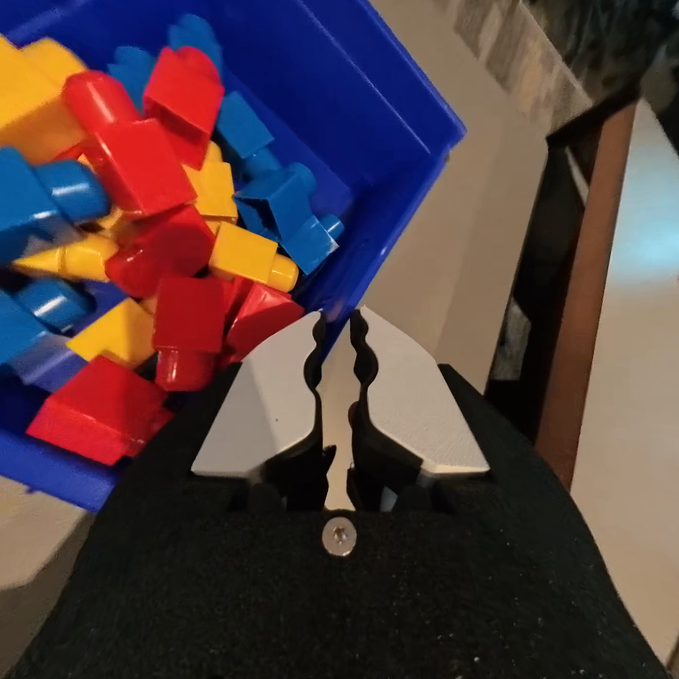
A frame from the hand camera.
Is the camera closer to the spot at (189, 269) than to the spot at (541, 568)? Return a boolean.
False
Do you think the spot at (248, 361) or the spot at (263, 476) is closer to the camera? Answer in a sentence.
In the comparison between the spot at (248, 361) and the spot at (263, 476), the closer to the camera is the spot at (263, 476).
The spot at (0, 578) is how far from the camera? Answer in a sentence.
In this image, the depth of the spot at (0, 578) is roughly 0.153 m.
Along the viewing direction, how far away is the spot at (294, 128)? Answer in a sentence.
In this image, the depth of the spot at (294, 128) is roughly 0.231 m.
